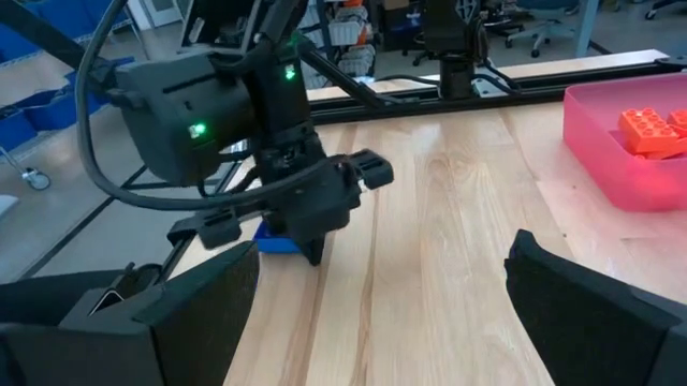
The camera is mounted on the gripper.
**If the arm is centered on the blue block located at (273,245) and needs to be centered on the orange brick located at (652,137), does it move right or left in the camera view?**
right

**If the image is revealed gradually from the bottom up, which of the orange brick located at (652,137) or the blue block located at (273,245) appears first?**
the blue block

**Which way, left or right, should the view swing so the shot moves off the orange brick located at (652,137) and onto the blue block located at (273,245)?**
left

